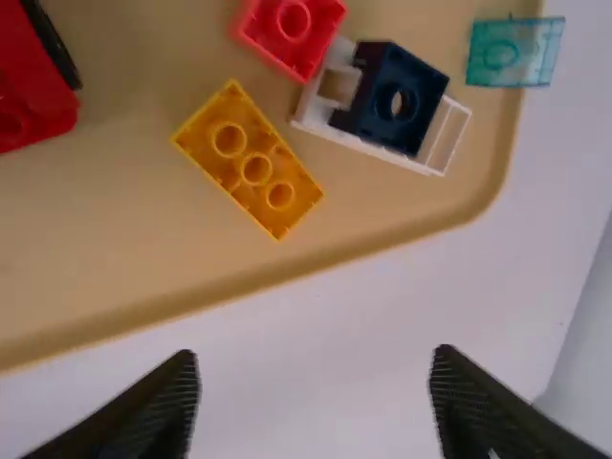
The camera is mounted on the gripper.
Q: Camera-to-pixel (406,306) range?
1: 18 centimetres 2: 27 centimetres
A: 2
Q: What's the camera's distance to pixel (251,436)?
1: 47 centimetres 2: 14 centimetres 3: 7 centimetres 4: 25 centimetres
A: 4
Q: What distance separates pixel (456,270) from the camera?
1: 28 centimetres 2: 61 centimetres
A: 1
Q: What's the distance from my viewpoint to pixel (79,137)?
1: 14 centimetres 2: 7 centimetres
A: 1
Q: Give me the depth of pixel (422,163).
1: 33 centimetres 2: 81 centimetres 3: 51 centimetres 4: 21 centimetres
A: 4
